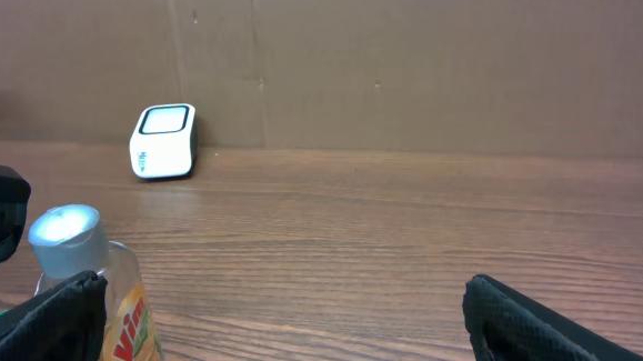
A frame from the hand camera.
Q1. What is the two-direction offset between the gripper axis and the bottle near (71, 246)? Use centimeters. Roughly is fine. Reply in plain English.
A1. The sideways and vertical offset from the gripper's axis to the bottle near (71, 246) is 10 cm left and 4 cm down.

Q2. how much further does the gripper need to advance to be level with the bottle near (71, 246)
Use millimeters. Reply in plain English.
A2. Ignoring sideways offset, the bottle near (71, 246) is ahead of the fingertips along the gripper's axis by 64 mm.

